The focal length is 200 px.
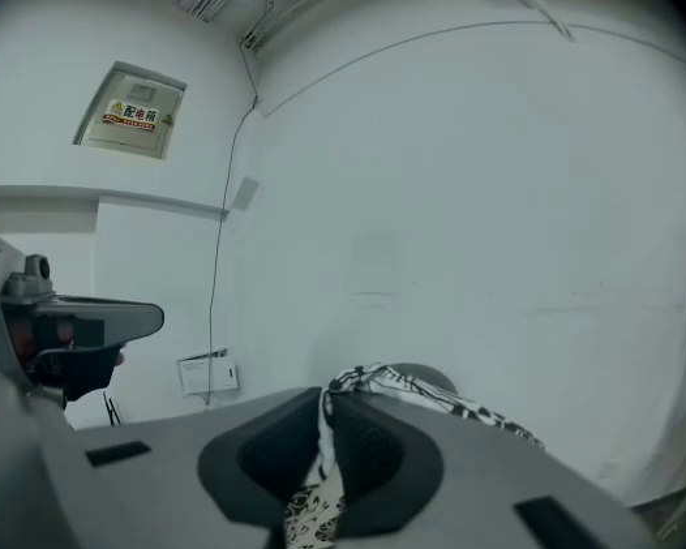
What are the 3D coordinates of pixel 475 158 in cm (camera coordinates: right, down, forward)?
(43.3, -37.9, 54.1)

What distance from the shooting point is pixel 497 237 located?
0.516m

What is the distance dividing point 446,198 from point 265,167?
99.0 centimetres

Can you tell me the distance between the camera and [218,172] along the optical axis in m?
0.947

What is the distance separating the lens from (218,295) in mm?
976

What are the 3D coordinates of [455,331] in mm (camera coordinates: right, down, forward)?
(356, 173, 565)

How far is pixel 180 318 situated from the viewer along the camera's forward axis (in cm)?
78.7

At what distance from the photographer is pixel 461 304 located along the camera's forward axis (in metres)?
0.564

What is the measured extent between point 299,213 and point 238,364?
95.5 centimetres

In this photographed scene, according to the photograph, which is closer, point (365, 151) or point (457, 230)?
point (457, 230)

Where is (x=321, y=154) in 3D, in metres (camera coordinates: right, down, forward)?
(-0.090, -0.559, 0.844)

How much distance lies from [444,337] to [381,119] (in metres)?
0.851

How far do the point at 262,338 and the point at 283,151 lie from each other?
104.9 cm

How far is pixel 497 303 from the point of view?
510mm

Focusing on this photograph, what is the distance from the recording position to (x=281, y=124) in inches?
39.51

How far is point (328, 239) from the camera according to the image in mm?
813

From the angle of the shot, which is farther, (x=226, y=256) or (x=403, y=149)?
(x=226, y=256)

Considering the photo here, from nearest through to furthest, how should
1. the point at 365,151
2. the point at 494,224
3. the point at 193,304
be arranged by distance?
1. the point at 494,224
2. the point at 365,151
3. the point at 193,304

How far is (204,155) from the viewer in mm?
873

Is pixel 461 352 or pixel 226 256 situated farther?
pixel 226 256

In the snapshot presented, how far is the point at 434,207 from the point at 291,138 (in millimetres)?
844

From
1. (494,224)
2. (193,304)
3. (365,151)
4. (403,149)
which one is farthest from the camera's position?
(193,304)

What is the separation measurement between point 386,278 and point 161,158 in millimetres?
1228
